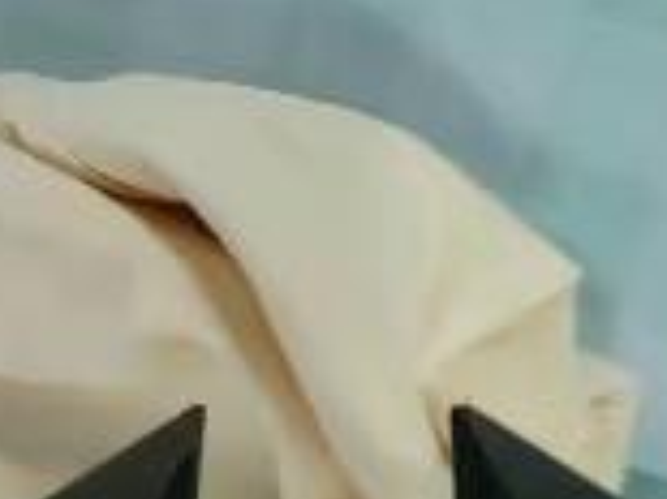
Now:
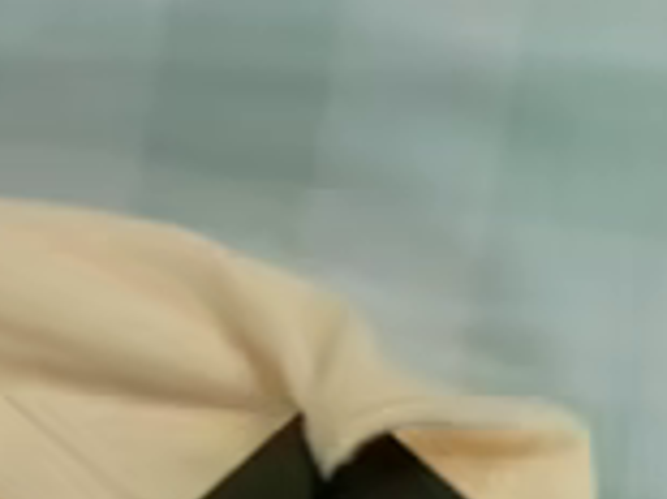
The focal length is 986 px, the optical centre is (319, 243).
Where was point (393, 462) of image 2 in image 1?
on the gripper
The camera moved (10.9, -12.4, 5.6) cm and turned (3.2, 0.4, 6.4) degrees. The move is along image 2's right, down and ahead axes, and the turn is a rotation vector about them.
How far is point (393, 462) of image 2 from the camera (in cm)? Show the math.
In image 1: it moves with the camera, so can't triangulate
Estimated depth ≈ 16.3 cm
